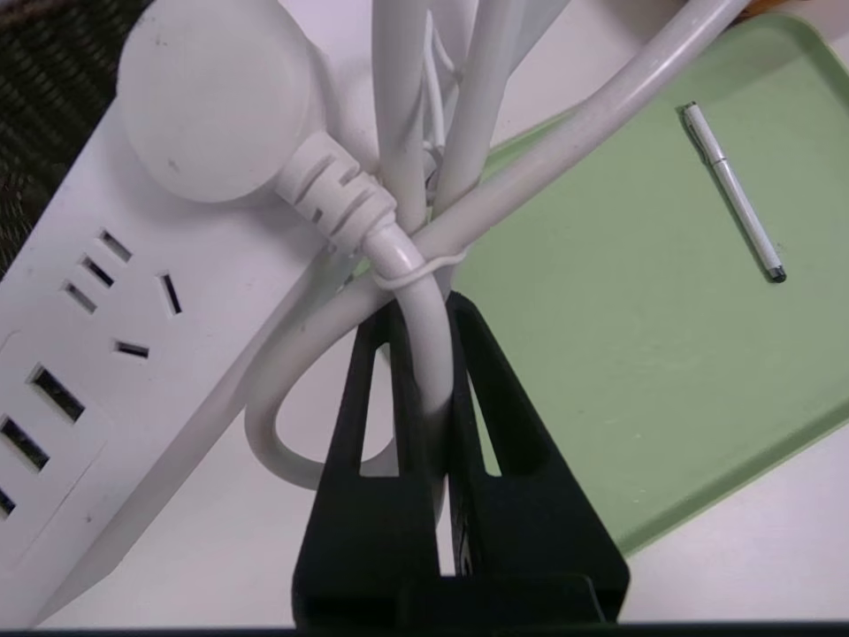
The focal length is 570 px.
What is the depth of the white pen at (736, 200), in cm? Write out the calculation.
Actual span ~ 13.7 cm
Endpoints: (686, 106), (780, 281)
Span in the image = sqrt((780 - 686)**2 + (281 - 106)**2) = 199 px
Depth = focal length * actual span / span in the image = 570 * 13.7 / 199 = 39.2 cm
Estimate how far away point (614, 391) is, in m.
0.369
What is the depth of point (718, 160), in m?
0.392
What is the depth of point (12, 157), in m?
0.369
